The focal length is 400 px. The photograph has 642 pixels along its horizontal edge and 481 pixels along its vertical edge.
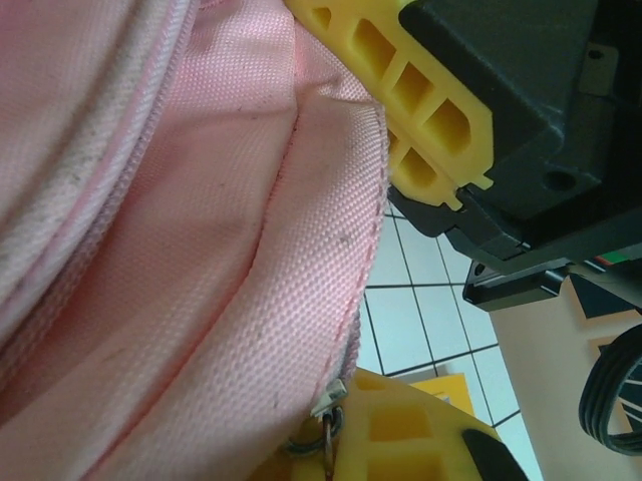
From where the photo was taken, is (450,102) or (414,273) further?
(414,273)

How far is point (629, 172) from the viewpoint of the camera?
7.3 cm

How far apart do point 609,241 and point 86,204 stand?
97 mm

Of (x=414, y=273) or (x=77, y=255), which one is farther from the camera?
(x=414, y=273)

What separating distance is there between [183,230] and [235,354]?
2.6 centimetres

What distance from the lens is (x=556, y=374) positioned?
637mm

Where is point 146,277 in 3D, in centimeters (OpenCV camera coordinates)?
(-3.0, 0.6, 6.9)

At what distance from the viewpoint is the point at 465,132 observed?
87 millimetres

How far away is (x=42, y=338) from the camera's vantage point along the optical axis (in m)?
0.07

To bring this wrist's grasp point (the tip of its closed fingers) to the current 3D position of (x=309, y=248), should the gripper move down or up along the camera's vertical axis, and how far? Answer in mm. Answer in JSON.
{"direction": "up", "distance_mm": 33}

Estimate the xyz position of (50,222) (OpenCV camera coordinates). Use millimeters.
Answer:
(-42, -3, 61)

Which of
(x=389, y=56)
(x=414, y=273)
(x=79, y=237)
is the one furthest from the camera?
(x=414, y=273)

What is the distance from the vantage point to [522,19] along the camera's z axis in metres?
0.07

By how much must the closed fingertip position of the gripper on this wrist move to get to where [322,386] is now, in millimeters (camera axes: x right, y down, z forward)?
(-1, -11, -29)

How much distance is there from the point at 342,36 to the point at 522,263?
0.225ft

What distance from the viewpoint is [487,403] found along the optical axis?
1.781 feet

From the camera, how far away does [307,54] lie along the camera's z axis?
9.3 cm

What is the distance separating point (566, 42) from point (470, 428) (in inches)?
2.83

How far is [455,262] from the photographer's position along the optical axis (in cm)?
63.0

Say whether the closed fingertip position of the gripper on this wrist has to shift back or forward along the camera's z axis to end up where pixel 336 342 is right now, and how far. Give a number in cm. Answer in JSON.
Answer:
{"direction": "back", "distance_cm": 2.8}

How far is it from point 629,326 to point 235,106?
27.61 inches

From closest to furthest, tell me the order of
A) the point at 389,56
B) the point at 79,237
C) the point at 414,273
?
the point at 79,237
the point at 389,56
the point at 414,273

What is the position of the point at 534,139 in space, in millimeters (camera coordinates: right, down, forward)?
(39, -19, 71)

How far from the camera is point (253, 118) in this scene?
3.26 inches

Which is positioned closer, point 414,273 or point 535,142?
point 535,142

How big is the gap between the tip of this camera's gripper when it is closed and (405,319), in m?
0.41

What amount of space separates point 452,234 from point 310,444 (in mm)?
67
